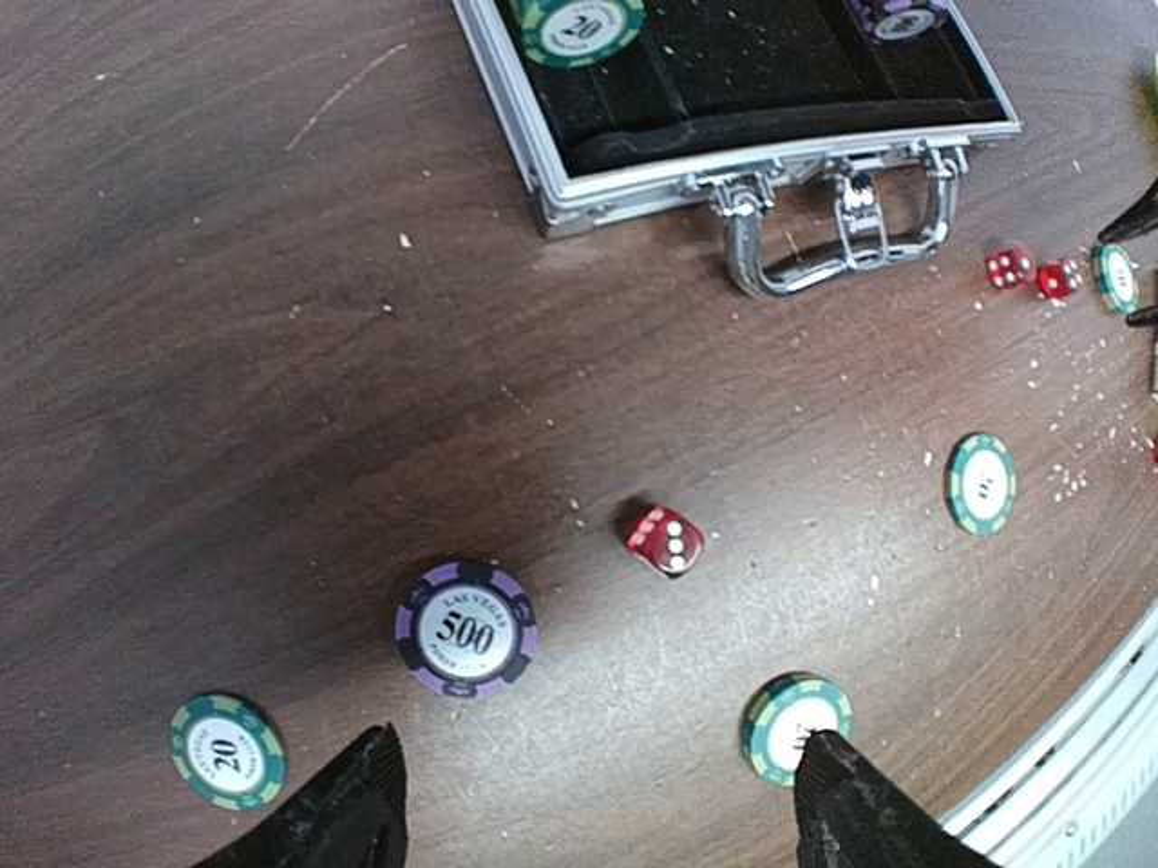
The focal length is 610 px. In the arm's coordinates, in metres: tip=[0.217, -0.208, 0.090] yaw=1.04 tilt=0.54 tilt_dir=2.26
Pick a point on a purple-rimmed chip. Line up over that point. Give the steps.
Purple-rimmed chip: at (464, 624)
Going straight down, the gripper lands at: (545, 652)
Error right in the picture ≈ -0.023 m
Error up in the picture ≈ 0.010 m
Picture right, in the arm's axes = (cos(yaw), sin(yaw)) = (cos(1.04), sin(1.04)) = (0.506, 0.862)
Picture up, in the arm's axes = (-sin(yaw), cos(yaw)) = (-0.862, 0.506)
Move = error right × picture right + error up × picture up = -0.023 × (0.506, 0.862) + 0.010 × (-0.862, 0.506) = (-0.020, -0.015) m
New position = tip + move = (0.217, -0.208) + (-0.020, -0.015) = (0.197, -0.223) m
Distance to move = √((-0.020)² + (-0.015)²) = 0.025 m
Already lined up (within 0.02 m)? 0.025 ≥ 0.02, so no
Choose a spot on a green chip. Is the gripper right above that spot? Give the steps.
Green chip: at (227, 751)
Going straight down, the gripper lands at: (545, 652)
Error right in the picture ≈ -0.101 m
Error up in the picture ≈ -0.036 m
Picture right, in the arm's axes = (cos(yaw), sin(yaw)) = (cos(1.04), sin(1.04)) = (0.506, 0.862)
Picture up, in the arm's axes = (-sin(yaw), cos(yaw)) = (-0.862, 0.506)
Move = error right × picture right + error up × picture up = -0.101 × (0.506, 0.862) + (-0.036) × (-0.862, 0.506) = (-0.020, -0.105) m
New position = tip + move = (0.217, -0.208) + (-0.020, -0.105) = (0.197, -0.313) m
Distance to move = √((-0.020)² + (-0.105)²) = 0.107 m
Lined up (within 0.02 m)? 0.107 ≥ 0.02, so no
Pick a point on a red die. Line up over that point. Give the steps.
Red die: at (664, 537)
Going straight down, the gripper lands at: (545, 652)
Error right in the picture ≈ 0.032 m
Error up in the picture ≈ 0.035 m
Picture right, in the arm's axes = (cos(yaw), sin(yaw)) = (cos(1.04), sin(1.04)) = (0.506, 0.862)
Picture up, in the arm's axes = (-sin(yaw), cos(yaw)) = (-0.862, 0.506)
Move = error right × picture right + error up × picture up = 0.032 × (0.506, 0.862) + 0.035 × (-0.862, 0.506) = (-0.014, 0.045) m
New position = tip + move = (0.217, -0.208) + (-0.014, 0.045) = (0.203, -0.163) m
Distance to move = √((-0.014)² + 0.045²) = 0.047 m
Already lined up (within 0.02 m)? 0.047 ≥ 0.02, so no
